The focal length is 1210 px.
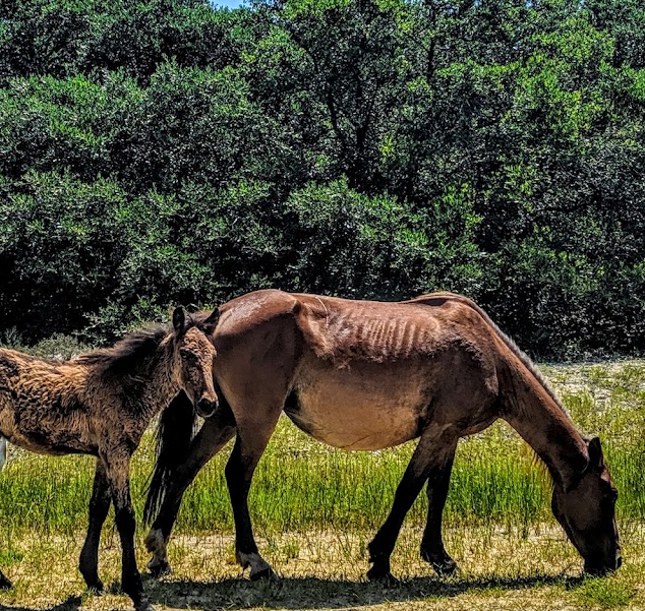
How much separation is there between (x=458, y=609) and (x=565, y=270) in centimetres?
924

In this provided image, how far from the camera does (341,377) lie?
8.93 metres

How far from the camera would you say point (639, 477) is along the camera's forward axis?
11.4 meters

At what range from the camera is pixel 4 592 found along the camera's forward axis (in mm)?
8060

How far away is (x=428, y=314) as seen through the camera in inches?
366

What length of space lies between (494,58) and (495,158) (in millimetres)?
2438

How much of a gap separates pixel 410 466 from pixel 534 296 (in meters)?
8.13

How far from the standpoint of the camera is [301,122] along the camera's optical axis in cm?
1825

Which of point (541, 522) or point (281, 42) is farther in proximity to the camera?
point (281, 42)

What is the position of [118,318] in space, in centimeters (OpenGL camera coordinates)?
(-273, -18, -1609)

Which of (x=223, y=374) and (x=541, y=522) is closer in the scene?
(x=223, y=374)

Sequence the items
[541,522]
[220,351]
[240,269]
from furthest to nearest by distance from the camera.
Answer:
[240,269] > [541,522] > [220,351]

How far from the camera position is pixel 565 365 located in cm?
1624

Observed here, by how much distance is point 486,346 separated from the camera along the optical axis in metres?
9.19

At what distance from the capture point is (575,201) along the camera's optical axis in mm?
17742

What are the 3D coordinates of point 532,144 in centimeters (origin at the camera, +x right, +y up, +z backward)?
(302, 232, -1766)

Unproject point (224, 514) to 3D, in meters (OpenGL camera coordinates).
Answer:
(-0.83, -1.77, -10.23)

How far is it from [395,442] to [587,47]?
11.4 metres

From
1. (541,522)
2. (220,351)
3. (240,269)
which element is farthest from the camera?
(240,269)

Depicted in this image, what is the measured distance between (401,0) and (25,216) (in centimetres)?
635

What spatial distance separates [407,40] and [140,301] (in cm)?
597

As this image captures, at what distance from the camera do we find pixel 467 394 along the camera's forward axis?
9.07 m

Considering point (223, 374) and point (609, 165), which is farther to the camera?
point (609, 165)
